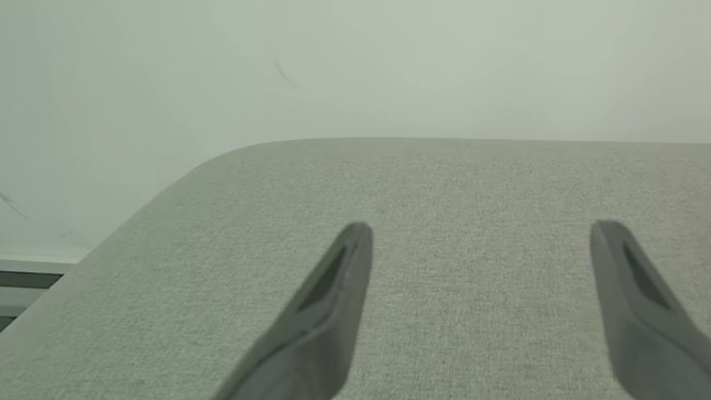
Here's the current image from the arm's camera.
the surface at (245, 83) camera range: 715 mm
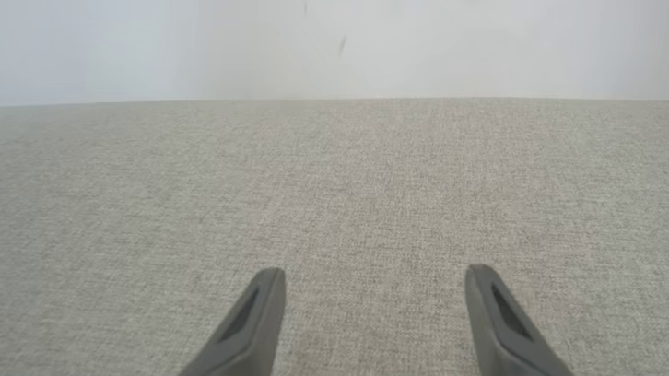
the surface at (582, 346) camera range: 118 mm
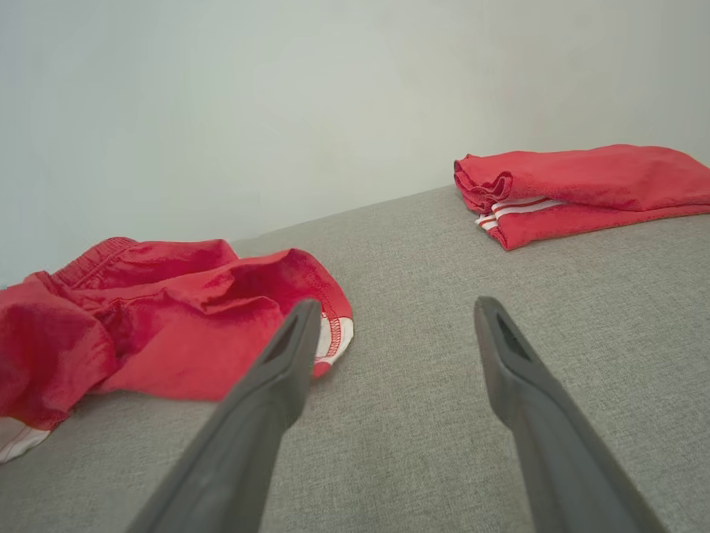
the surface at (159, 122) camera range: 578 mm
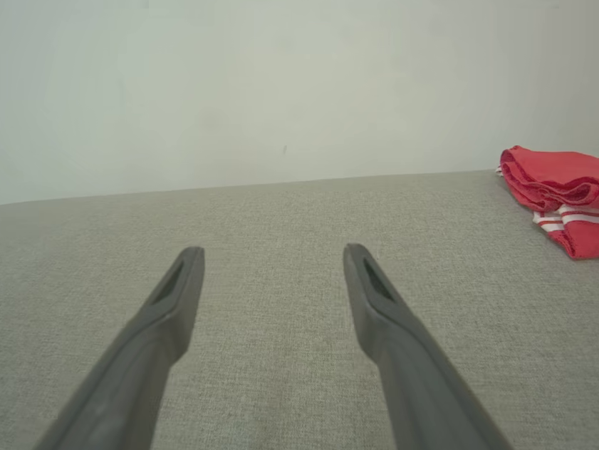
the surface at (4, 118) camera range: 655 mm
